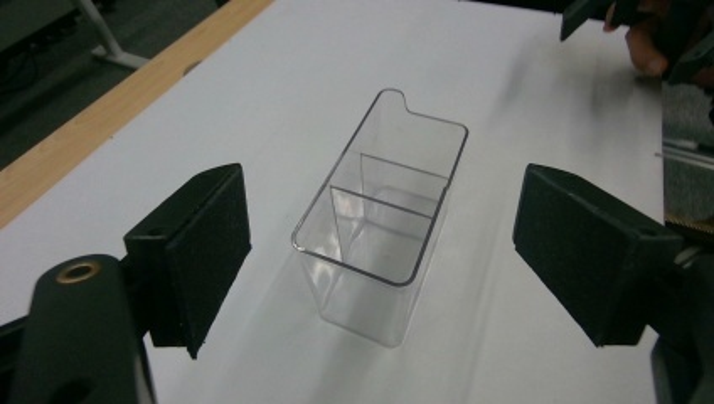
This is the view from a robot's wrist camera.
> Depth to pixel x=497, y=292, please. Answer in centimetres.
26.3 cm
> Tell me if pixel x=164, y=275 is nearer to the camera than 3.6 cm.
no
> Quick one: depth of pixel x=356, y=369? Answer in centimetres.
23.9 cm
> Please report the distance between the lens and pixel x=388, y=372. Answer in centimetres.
23.7 cm
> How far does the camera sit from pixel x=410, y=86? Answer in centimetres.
41.1 cm
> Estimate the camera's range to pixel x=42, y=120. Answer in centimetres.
147.1 cm
